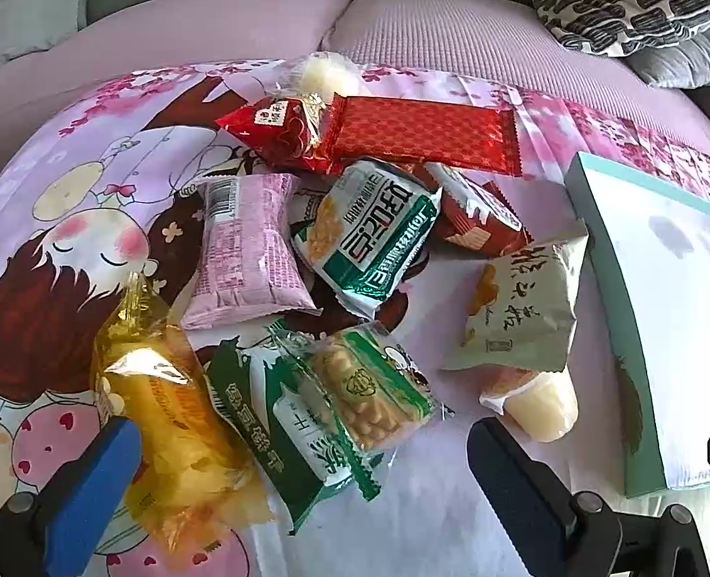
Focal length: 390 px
(1) Checking: how far is the point at (x=164, y=310) from my camera right now? Answer in a sentence.
Solution: The camera sees the point at (x=164, y=310) at a depth of 15.8 cm.
(2) Which of the point at (x=230, y=211) or the point at (x=137, y=567) is the shorter distance from the camera? Answer in a sentence.
Solution: From the camera's viewpoint, the closer of the point at (x=230, y=211) and the point at (x=137, y=567) is the point at (x=137, y=567).
(3) Of the point at (x=476, y=497) and the point at (x=349, y=302), which sits deeper in the scene? Answer in a sentence.
Solution: Comparing the point at (x=349, y=302) and the point at (x=476, y=497), the more distant object is the point at (x=349, y=302).
(4) depth check: the point at (x=478, y=321) beyond the point at (x=2, y=217)? Write 1 for yes and 0 for no.
Solution: 0
